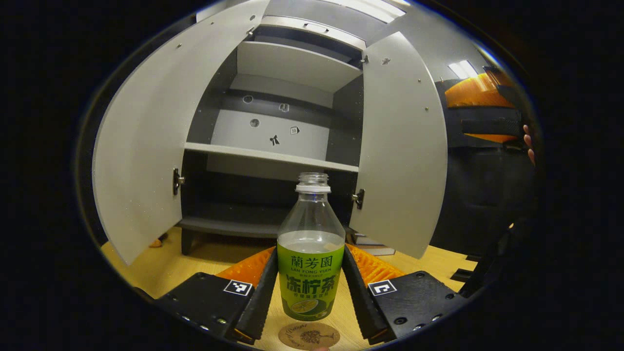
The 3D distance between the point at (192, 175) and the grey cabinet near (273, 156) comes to 9.3 in.
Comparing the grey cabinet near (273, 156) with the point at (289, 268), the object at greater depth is the grey cabinet near (273, 156).
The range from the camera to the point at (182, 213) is 9.9 in.
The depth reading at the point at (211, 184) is 19.3 in.
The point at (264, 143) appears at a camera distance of 22.3 in.
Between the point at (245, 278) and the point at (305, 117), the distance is 25.4 in.
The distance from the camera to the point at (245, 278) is 3.1 in.
